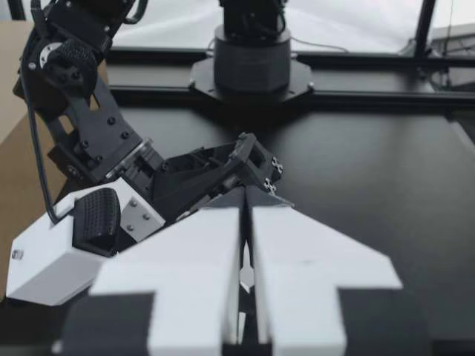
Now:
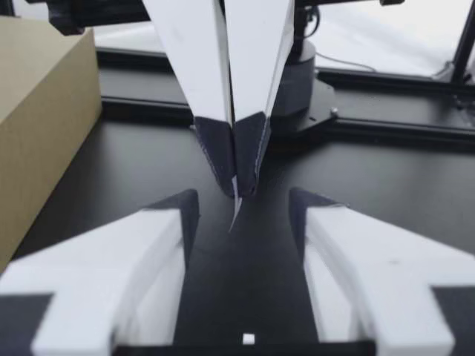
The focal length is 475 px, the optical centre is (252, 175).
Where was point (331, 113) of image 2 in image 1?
[308, 87]
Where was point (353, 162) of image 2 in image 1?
[330, 126]
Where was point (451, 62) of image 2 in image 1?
[413, 39]
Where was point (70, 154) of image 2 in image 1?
hidden
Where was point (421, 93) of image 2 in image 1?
[388, 67]
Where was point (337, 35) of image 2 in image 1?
[312, 23]
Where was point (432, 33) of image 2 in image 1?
[396, 14]
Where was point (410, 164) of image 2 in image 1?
[378, 124]
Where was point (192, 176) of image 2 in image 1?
[193, 145]
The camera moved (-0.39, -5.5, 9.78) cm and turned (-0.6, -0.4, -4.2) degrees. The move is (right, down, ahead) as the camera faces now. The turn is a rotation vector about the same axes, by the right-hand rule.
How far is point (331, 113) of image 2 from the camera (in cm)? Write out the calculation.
Same point in image 1: (308, 87)
Lens distortion: small
Corrected for the turn = (308, 87) rotated by (0.6, 0.4, 4.2) degrees = (318, 86)
Disparity in y = 86 - 113 = -27 px
Pixels from centre = 86 - 175 = -89 px
Depth = (focal length * move down - pixels from centre * move ahead) / disparity = (475 * (-5.5) - (-89) * 9.78) / (-27) = (-2612.5 - (-870.42)) / (-27) = -1742.08 / (-27) = 64.5 cm
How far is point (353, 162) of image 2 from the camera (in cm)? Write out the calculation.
Same point in image 1: (330, 126)
Lens distortion: small
Corrected for the turn = (330, 126) rotated by (0.6, 0.4, 4.2) degrees = (337, 127)
Disparity in y = 127 - 162 = -35 px
Pixels from centre = 127 - 175 = -48 px
Depth = (focal length * move down - pixels from centre * move ahead) / disparity = (475 * (-5.5) - (-48) * 9.78) / (-35) = (-2612.5 - (-469.44)) / (-35) = -2143.06 / (-35) = 61.2 cm
